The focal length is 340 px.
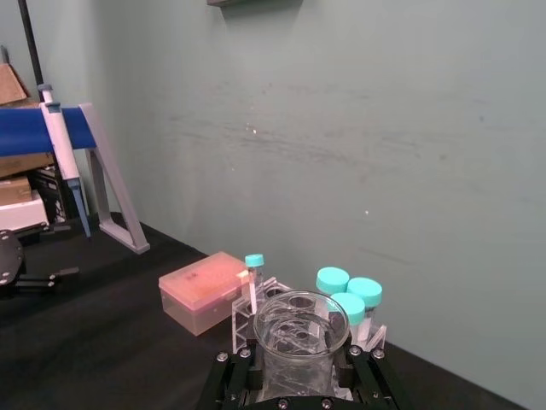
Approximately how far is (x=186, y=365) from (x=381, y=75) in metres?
0.574

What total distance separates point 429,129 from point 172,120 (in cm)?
77.8

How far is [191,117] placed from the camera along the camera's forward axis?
1.007 meters

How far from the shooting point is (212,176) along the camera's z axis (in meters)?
1.014

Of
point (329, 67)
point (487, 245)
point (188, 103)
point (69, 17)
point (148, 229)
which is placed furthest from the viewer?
point (69, 17)

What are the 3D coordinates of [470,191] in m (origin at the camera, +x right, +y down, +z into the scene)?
(0.344, -0.024, 0.578)

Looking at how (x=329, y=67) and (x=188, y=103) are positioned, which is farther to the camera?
(x=188, y=103)

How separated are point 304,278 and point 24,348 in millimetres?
607

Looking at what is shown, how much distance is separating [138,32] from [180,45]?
222 millimetres

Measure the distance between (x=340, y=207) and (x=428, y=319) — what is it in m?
0.294

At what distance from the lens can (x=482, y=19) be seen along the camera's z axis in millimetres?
508

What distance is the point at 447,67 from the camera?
0.552 metres

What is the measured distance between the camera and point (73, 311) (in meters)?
0.478

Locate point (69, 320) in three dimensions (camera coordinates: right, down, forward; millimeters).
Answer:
(-280, 159, 459)

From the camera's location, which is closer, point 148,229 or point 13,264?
point 13,264

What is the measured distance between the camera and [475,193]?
1.881 feet

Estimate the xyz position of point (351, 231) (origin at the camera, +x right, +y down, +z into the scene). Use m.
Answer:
(0.177, 0.059, 0.752)

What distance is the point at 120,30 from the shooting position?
1131 millimetres

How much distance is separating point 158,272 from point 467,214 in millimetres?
551

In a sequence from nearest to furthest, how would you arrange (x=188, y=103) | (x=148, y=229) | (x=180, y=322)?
(x=180, y=322) < (x=148, y=229) < (x=188, y=103)

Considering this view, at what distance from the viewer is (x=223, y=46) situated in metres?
0.851

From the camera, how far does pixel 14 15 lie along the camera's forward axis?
5.687ft
